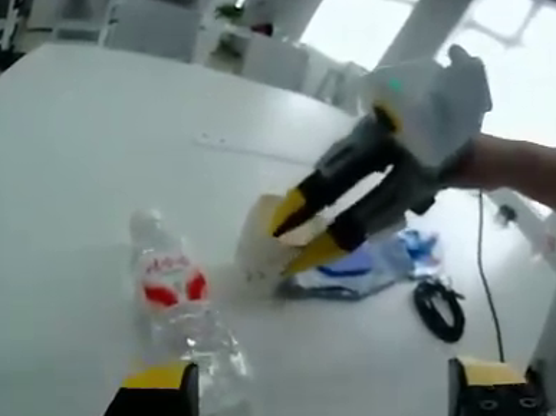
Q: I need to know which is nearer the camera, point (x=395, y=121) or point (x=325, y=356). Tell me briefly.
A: Closer: point (x=395, y=121)
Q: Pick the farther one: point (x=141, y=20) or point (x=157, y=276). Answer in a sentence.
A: It's point (x=141, y=20).
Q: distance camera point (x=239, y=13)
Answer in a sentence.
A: It's roughly 304.4 cm from the lens.
